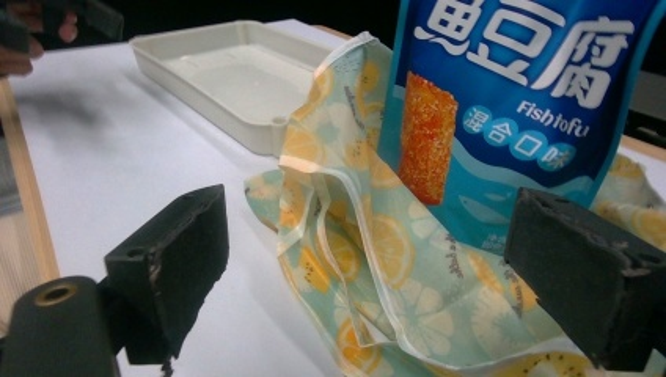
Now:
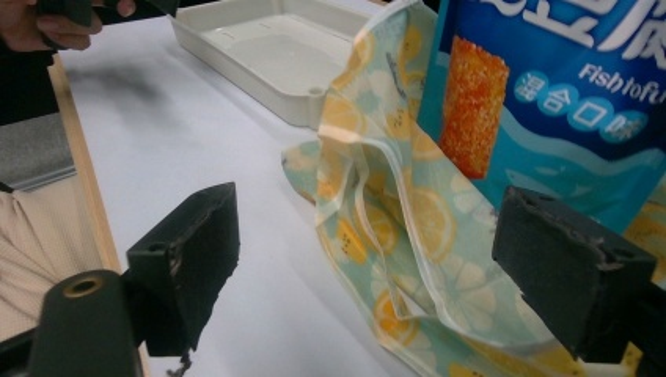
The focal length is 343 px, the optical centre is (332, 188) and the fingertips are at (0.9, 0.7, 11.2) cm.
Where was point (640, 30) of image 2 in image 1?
[563, 72]
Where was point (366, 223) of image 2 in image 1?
[328, 251]
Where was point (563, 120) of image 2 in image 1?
[506, 150]
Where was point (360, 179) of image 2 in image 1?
[322, 208]
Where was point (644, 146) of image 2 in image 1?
[575, 174]
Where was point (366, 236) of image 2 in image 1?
[328, 264]
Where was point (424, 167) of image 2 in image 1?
[383, 195]
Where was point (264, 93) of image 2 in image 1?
[228, 122]
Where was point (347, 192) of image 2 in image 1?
[310, 220]
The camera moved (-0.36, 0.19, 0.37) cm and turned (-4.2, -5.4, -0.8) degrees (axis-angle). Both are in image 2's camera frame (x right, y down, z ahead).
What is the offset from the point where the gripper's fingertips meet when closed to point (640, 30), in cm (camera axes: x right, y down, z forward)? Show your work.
In image 1: (563, 72)
Lens distortion: small
Without the rotation = (563, 72) rotated by (4.2, 5.4, 0.8) degrees = (623, 37)
Disparity in x = 623 - 640 = -17 px
Pixels from centre = 623 - 332 = 291 px
Depth = (focal length * move right - pixels from centre * move ahead) / disparity = (343 * (-0.36) - 291 * 0.37) / (-17) = (-123.48 - 107.67) / (-17) = -231.15 / (-17) = 13.6 cm
Right of the camera = (x - centre x) * depth / focal length = (640 - 332) * 13.6 / 343 = 12.2 cm
Down from the camera = (y - centre y) * depth / focal length = (30 - 188) * 13.6 / 343 = -6.3 cm
Offset = (right, down, depth) - fingertips = (12.2, -6.3, 13.6) - (0.9, 0.7, 11.2) = (11.3, -7.0, 2.4) cm
Is that point where the fingertips would close? no
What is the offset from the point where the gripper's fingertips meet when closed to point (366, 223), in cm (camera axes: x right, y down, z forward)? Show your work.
In image 1: (328, 251)
Lens distortion: small
Without the rotation = (328, 251) rotated by (4.2, 5.4, 0.8) degrees = (360, 226)
Disparity in x = 360 - 366 = -6 px, too small to triangulate
Depth by eye ≈ 18.6 cm
Right of the camera = (x - centre x) * depth / focal length = (366 - 332) * 18.6 / 343 = 1.8 cm
Down from the camera = (y - centre y) * depth / focal length = (223 - 188) * 18.6 / 343 = 1.9 cm
Offset = (right, down, depth) - fingertips = (1.8, 1.9, 18.6) - (0.9, 0.7, 11.2) = (0.9, 1.2, 7.4) cm
Is that point where the fingertips would close? no
